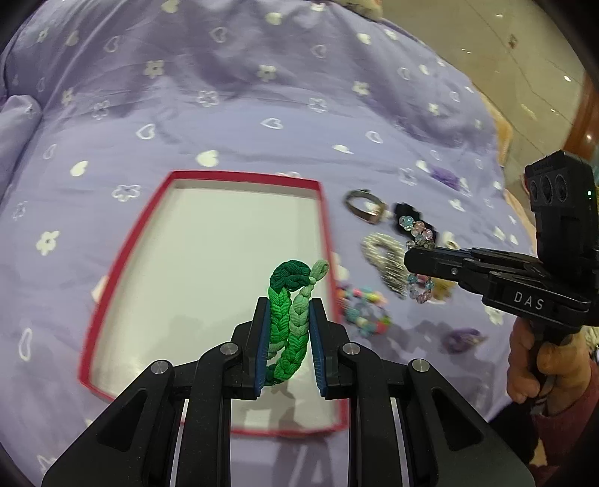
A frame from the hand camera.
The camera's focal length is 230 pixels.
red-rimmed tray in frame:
Y
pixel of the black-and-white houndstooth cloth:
No black-and-white houndstooth cloth visible
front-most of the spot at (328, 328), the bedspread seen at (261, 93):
The spot at (328, 328)
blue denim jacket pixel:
Not visible
